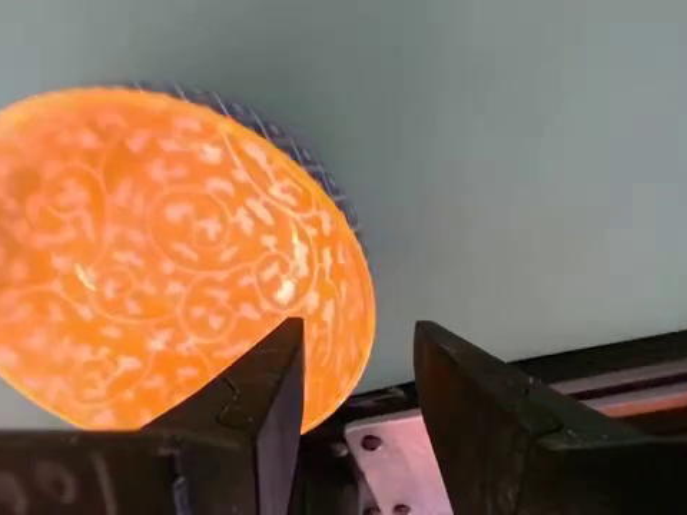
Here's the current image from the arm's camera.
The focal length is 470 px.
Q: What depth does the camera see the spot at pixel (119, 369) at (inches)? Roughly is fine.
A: 6 inches
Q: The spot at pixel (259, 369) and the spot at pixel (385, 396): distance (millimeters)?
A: 151 millimeters
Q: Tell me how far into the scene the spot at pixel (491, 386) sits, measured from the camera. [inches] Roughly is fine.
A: 3 inches
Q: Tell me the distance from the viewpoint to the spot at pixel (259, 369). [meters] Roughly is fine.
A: 0.08 meters
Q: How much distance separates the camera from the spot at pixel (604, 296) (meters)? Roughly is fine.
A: 0.20 meters
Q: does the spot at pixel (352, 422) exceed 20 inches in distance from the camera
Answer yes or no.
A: no
